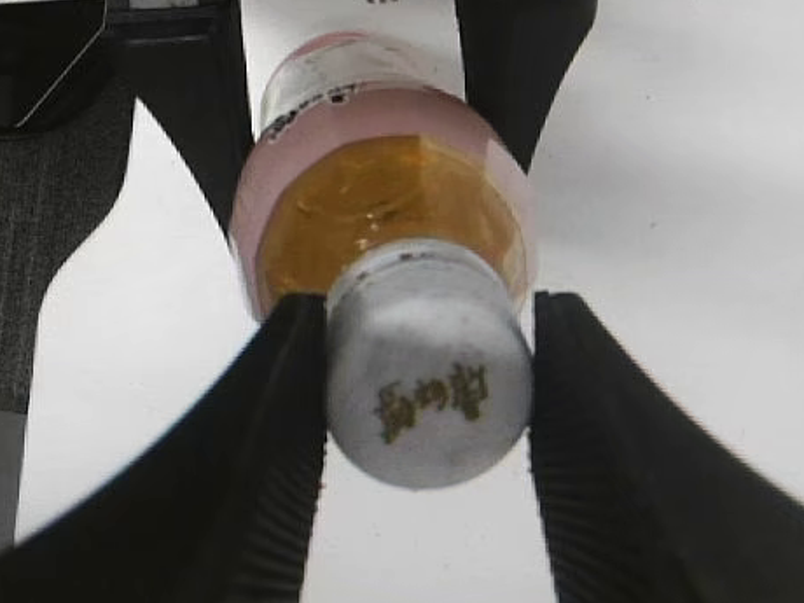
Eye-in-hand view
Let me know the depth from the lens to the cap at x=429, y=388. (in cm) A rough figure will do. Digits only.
11
